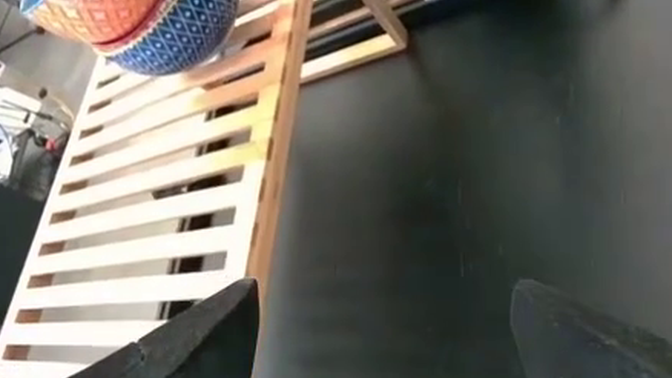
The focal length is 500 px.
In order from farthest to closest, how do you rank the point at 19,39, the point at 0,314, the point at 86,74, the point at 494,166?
the point at 19,39 > the point at 86,74 > the point at 0,314 > the point at 494,166

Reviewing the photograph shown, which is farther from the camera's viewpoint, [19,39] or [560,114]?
[19,39]

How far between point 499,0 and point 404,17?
0.092m

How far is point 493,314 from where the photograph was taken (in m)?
0.345

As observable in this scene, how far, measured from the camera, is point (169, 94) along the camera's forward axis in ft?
1.251

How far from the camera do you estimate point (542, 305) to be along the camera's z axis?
91 mm

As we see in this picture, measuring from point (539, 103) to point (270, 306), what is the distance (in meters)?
0.292

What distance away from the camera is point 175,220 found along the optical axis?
31.7 cm

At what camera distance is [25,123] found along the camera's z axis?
3150 mm

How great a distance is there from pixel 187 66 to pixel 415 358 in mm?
266

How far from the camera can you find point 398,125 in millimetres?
466

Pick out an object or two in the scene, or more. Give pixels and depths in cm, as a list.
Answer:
- mat (537,163): 37.3 cm

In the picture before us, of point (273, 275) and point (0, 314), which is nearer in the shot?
point (273, 275)

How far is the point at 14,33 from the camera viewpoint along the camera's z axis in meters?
4.367

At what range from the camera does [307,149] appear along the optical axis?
20.49 inches

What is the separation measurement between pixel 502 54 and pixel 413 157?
0.116 m

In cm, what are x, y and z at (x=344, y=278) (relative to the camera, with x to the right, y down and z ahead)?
(0.8, 7.8, 42.8)

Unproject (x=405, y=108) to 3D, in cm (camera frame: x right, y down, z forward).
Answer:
(6.6, -7.5, 47.0)
